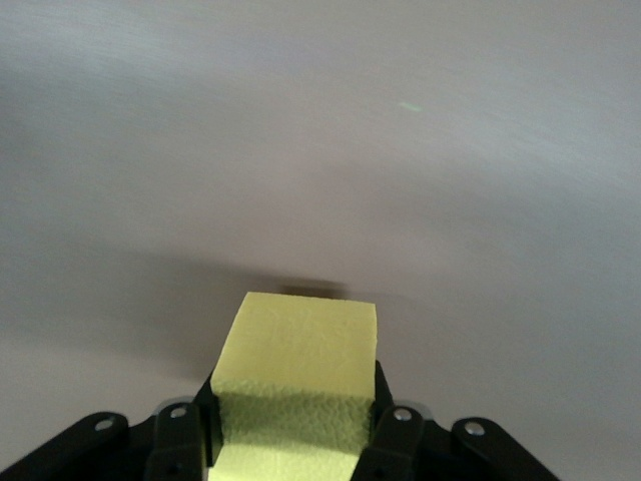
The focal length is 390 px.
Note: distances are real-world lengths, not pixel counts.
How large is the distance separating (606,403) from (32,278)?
328 millimetres

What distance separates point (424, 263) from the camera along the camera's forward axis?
0.655 ft

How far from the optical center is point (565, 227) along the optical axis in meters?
0.194

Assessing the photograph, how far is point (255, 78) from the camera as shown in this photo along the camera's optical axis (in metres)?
0.174

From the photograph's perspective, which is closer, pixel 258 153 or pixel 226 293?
pixel 258 153

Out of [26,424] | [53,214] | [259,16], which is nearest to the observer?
[259,16]

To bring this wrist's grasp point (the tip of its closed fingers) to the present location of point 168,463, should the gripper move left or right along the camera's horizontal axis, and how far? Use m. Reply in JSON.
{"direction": "left", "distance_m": 0.024}

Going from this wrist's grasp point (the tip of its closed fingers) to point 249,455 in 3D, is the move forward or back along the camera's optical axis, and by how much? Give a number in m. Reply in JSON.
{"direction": "back", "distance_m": 0.033}

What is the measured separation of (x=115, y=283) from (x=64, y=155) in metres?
0.067

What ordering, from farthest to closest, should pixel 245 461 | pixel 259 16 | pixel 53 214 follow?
pixel 53 214, pixel 259 16, pixel 245 461

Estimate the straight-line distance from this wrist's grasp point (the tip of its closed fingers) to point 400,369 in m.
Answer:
0.076

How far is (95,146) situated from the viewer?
18.2cm

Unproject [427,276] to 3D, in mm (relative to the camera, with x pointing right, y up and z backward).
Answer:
(54, -16, -202)

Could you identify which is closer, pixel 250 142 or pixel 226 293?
pixel 250 142

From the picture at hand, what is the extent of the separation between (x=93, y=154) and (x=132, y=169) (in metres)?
0.019

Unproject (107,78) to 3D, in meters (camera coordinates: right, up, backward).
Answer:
(-0.097, 0.075, -0.173)

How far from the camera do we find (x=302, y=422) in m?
0.126

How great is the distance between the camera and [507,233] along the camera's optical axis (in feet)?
0.640

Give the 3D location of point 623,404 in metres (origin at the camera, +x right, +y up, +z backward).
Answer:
(0.175, -0.093, -0.225)

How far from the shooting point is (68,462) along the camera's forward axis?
0.091 metres

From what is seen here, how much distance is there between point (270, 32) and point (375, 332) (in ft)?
0.443

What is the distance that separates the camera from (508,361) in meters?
0.217

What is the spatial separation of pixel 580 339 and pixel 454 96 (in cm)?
15.0

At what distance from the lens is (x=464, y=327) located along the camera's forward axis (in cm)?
21.1

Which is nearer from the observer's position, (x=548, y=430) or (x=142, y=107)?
(x=142, y=107)

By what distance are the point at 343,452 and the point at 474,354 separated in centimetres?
11.7

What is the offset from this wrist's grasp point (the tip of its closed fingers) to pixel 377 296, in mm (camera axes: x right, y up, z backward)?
(38, 35, -41)
